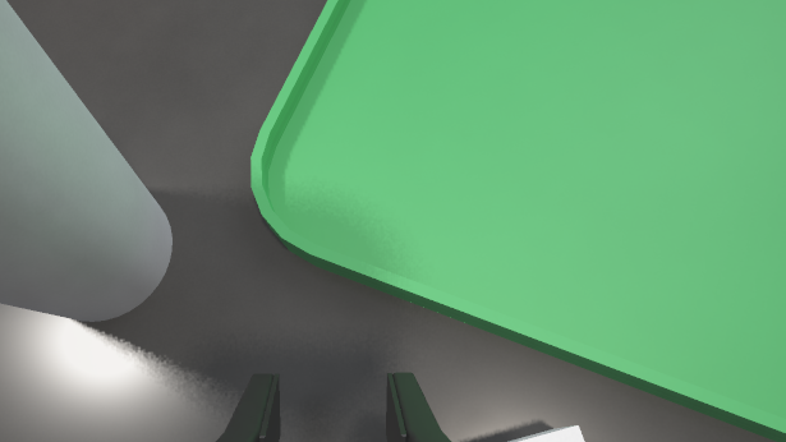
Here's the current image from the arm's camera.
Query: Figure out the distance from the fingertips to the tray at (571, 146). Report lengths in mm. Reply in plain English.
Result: The separation between the fingertips and the tray at (571, 146) measures 115 mm.
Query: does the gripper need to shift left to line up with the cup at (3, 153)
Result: Yes
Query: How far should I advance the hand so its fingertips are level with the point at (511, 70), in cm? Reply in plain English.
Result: The point at (511, 70) lies ahead of the gripper tips, along the gripper axis, by 8 cm.
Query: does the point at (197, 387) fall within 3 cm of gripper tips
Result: No
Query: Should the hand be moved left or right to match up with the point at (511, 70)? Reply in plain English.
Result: In the photo, the point at (511, 70) is found to the right of the gripper.
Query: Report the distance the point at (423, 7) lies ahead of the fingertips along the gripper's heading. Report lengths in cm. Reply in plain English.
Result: In the pointing direction, the distance still to close between the jaws and the point at (423, 7) is 10 cm.
